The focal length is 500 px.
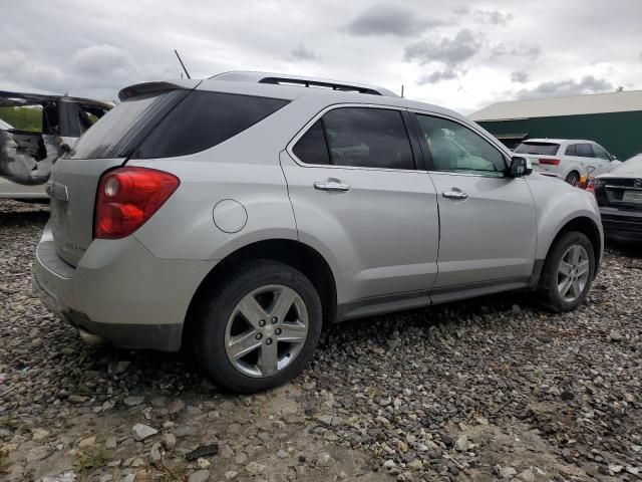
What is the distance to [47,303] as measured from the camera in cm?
271

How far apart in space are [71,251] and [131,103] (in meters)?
0.89

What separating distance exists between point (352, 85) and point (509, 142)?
2521 centimetres

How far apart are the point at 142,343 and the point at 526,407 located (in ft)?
6.83

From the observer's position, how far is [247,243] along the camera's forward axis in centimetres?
252

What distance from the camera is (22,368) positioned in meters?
3.00

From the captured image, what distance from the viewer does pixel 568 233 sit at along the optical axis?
4.29 m

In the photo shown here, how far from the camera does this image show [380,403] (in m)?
2.77

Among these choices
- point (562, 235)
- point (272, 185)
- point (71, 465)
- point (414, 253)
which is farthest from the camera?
point (562, 235)

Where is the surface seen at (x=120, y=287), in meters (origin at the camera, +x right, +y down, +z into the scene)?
(-0.92, 0.21, 2.32)

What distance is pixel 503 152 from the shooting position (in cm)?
388

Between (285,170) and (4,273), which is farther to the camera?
(4,273)

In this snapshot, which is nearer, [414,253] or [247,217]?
[247,217]

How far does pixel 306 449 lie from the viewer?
235 centimetres

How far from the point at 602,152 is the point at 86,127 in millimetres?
13343

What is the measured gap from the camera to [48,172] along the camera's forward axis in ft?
22.4

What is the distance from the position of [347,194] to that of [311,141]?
369 millimetres

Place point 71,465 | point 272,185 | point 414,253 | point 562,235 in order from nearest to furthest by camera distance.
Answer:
point 71,465 < point 272,185 < point 414,253 < point 562,235

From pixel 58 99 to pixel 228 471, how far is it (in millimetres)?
6493

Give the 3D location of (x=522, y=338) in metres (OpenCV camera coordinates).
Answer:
(1.51, 0.74, 3.79)

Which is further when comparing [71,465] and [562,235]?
[562,235]

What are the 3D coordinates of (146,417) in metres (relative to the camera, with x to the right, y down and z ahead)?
(-0.87, 0.88, 2.54)

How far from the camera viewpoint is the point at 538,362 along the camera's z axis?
3396mm
